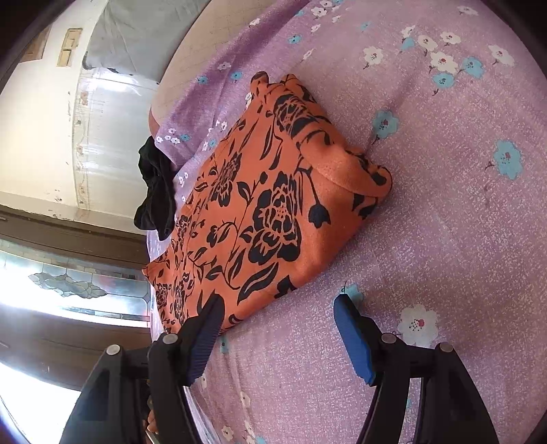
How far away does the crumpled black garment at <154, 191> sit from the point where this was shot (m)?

0.553 m.

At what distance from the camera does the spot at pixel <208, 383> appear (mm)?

244 mm.

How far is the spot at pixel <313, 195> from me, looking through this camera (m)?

0.101 m.

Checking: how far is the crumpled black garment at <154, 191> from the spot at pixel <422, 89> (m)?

0.666 m.

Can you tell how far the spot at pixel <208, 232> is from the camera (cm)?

25.5 cm.

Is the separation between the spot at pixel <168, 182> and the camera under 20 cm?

No.

